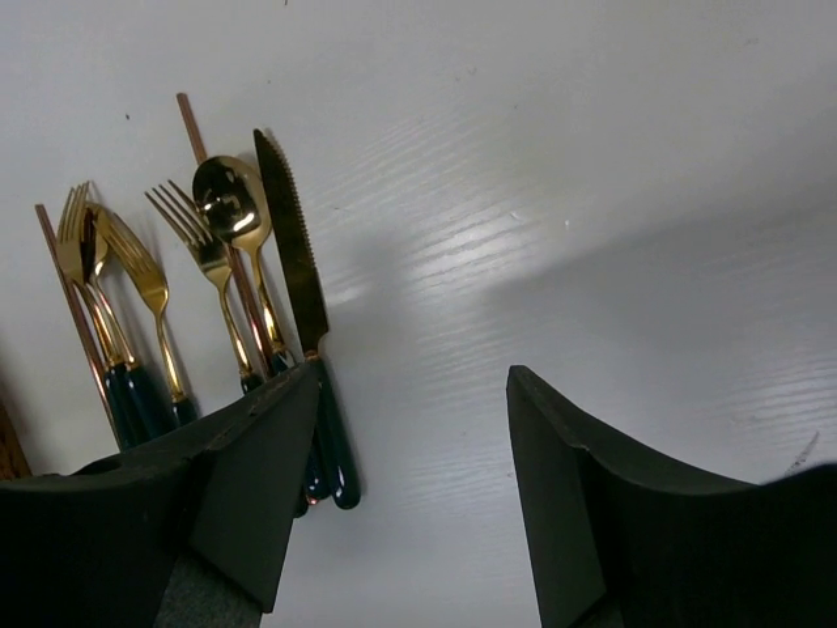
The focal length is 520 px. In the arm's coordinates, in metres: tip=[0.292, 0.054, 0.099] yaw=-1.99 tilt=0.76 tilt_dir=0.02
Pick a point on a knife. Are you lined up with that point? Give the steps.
Knife: at (280, 189)
Spot straight below the gripper: (492, 318)
Gap right in the picture ≈ -0.106 m
Gap up in the picture ≈ 0.057 m
Picture right, in the arm's axes = (cos(yaw), sin(yaw)) = (cos(-1.99), sin(-1.99)) = (-0.407, -0.913)
Picture up, in the arm's axes = (-sin(yaw), cos(yaw)) = (0.913, -0.407)
Move = gap right · picture right + gap up · picture up = -0.106 · (-0.407, -0.913) + 0.057 · (0.913, -0.407) = (0.095, 0.074) m
Goal = tip + move = (0.292, 0.054) + (0.095, 0.074) = (0.387, 0.128) m
Length of the move = √(0.095² + 0.074²) = 0.120 m
Lined up (within 0.02 m)? 0.120 ≥ 0.02, so no
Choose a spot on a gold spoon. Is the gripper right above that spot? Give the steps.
Gold spoon: at (228, 190)
Spot straight below the gripper: (492, 318)
Gap right in the picture ≈ -0.126 m
Gap up in the picture ≈ 0.057 m
Picture right, in the arm's axes = (cos(yaw), sin(yaw)) = (cos(-1.99), sin(-1.99)) = (-0.407, -0.913)
Picture up, in the arm's axes = (-sin(yaw), cos(yaw)) = (0.913, -0.407)
Move = gap right · picture right + gap up · picture up = -0.126 · (-0.407, -0.913) + 0.057 · (0.913, -0.407) = (0.103, 0.092) m
Goal = tip + move = (0.292, 0.054) + (0.103, 0.092) = (0.395, 0.146) m
Length of the move = √(0.103² + 0.092²) = 0.138 m
Lined up (within 0.02 m)? 0.138 ≥ 0.02, so no
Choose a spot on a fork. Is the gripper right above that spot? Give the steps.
Fork: at (140, 267)
Spot straight below the gripper: (492, 318)
Gap right in the picture ≈ -0.203 m
Gap up in the picture ≈ 0.015 m
Picture right, in the arm's axes = (cos(yaw), sin(yaw)) = (cos(-1.99), sin(-1.99)) = (-0.407, -0.913)
Picture up, in the arm's axes = (-sin(yaw), cos(yaw)) = (0.913, -0.407)
Move = gap right · picture right + gap up · picture up = -0.203 · (-0.407, -0.913) + 0.015 · (0.913, -0.407) = (0.096, 0.179) m
Goal = tip + move = (0.292, 0.054) + (0.096, 0.179) = (0.388, 0.233) m
Length of the move = √(0.096² + 0.179²) = 0.203 m
Lined up (within 0.02 m)? 0.203 ≥ 0.02, so no
